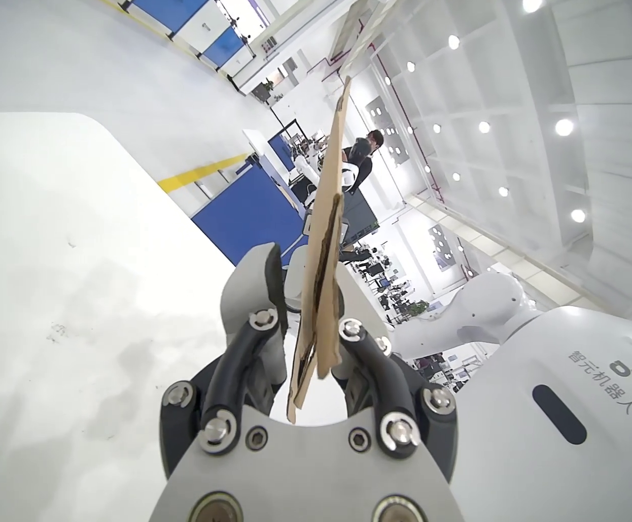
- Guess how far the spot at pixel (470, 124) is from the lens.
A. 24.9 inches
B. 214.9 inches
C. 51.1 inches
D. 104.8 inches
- B
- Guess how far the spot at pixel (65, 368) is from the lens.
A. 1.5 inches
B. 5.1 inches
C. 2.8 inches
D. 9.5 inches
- D
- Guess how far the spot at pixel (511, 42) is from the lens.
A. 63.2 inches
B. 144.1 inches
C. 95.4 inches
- B
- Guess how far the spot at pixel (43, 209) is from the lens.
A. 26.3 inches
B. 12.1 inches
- B
